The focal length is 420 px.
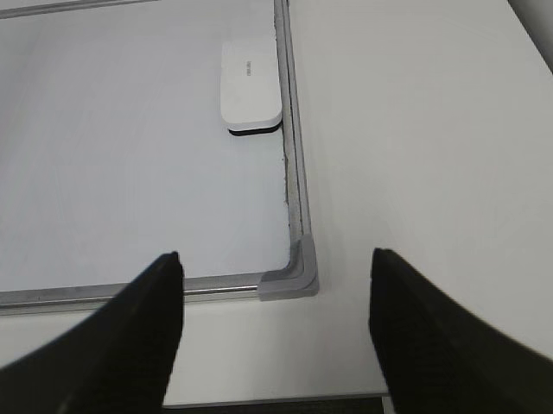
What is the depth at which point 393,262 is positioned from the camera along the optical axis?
0.358 ft

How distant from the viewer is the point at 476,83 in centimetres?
44.3

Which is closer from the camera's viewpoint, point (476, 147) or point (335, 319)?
point (335, 319)

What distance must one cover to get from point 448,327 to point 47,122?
48.6 centimetres

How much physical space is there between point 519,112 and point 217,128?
0.979ft

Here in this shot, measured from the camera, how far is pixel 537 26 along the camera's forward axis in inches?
19.49

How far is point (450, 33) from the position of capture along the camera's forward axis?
48.8 cm

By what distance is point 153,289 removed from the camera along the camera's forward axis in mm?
94

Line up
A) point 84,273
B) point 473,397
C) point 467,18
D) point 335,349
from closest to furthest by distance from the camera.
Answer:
point 473,397 < point 335,349 < point 84,273 < point 467,18

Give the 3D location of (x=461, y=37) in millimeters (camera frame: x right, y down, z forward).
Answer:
(207, -174, 483)

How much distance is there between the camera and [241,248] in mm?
357

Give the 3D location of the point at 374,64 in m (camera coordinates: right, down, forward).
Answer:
(0.106, -0.141, 0.472)

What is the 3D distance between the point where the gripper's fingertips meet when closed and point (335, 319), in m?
0.220

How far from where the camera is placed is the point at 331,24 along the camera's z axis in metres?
0.516

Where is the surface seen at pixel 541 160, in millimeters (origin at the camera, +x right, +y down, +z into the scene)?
(235, -27, 382)

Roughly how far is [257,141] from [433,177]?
168 mm

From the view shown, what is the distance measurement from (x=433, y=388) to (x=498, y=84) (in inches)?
17.04

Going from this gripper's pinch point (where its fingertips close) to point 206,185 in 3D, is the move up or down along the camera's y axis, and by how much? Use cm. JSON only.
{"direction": "up", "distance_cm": 3.0}

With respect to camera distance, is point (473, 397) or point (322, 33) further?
point (322, 33)

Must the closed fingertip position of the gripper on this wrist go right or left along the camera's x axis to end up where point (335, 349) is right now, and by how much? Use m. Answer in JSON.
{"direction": "right", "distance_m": 0.043}

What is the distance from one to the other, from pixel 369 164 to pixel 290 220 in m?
0.097

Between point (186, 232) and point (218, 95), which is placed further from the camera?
point (218, 95)

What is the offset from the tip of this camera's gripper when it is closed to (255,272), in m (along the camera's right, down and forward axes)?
(-0.017, 0.040, 0.217)

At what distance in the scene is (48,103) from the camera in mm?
481

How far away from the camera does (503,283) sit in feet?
1.070

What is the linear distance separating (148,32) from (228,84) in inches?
6.78

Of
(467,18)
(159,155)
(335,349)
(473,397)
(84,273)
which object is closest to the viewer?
(473,397)
